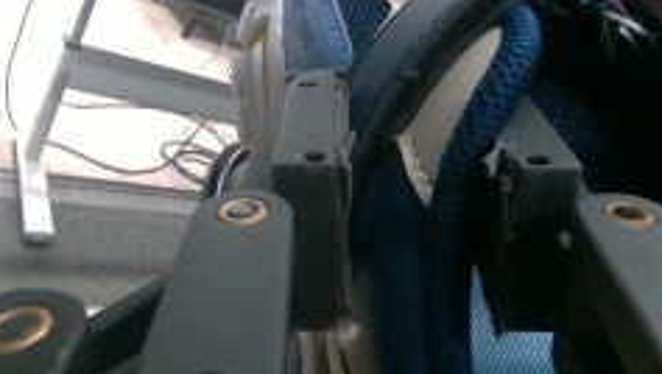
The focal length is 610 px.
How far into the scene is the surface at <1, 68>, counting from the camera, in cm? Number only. 180.2
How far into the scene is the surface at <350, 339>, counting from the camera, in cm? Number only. 9.3
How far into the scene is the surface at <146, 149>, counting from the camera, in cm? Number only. 217.6
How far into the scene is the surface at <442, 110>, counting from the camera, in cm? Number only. 9.0
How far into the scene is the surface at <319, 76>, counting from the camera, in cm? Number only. 11.2
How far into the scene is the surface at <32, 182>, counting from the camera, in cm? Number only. 168.1
